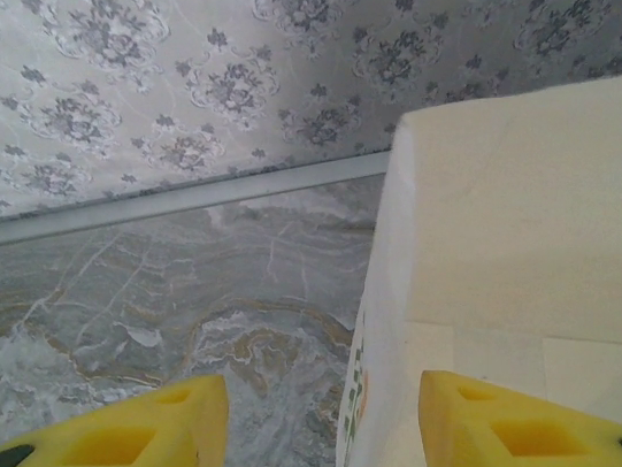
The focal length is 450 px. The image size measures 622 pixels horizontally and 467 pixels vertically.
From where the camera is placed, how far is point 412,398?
32.0cm

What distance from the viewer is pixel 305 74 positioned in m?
0.311

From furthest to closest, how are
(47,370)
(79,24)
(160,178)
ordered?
(160,178) → (47,370) → (79,24)

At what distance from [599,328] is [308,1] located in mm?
288

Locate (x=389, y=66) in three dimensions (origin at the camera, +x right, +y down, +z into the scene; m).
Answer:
(0.055, -0.119, 0.317)

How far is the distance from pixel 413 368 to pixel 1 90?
332 millimetres

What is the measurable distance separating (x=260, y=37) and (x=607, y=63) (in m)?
0.277

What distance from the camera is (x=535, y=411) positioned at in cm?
7.0

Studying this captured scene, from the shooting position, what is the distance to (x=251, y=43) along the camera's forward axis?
11.01 inches

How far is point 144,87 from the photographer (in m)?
0.299

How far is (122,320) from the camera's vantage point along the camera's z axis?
361 millimetres

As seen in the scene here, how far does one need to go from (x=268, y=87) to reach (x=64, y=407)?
0.281 meters

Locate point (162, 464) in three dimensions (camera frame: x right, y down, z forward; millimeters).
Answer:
(-20, 31, 60)

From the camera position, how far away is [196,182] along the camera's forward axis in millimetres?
404

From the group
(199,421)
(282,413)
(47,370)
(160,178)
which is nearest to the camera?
(199,421)

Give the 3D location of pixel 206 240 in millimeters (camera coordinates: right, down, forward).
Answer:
(-88, 6, 380)

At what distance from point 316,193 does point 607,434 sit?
332 millimetres

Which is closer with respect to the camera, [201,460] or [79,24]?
[201,460]

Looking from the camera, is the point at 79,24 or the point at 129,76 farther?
the point at 129,76

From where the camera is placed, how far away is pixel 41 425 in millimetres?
335

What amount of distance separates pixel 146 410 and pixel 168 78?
26.5cm

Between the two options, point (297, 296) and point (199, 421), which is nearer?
point (199, 421)

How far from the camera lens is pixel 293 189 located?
1.288 feet
